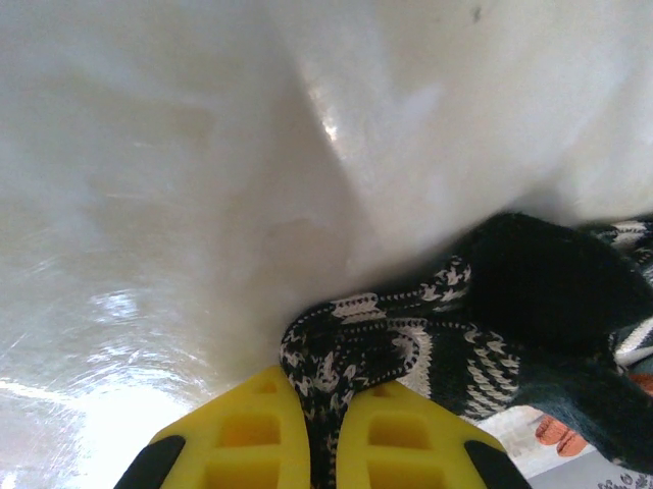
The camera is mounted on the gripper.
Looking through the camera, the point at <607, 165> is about 8 cm away.
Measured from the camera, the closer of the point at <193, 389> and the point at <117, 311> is the point at <117, 311>.
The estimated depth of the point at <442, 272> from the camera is 9 cm.
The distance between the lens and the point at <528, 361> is 9 cm.
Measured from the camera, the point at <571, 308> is 8 cm away.
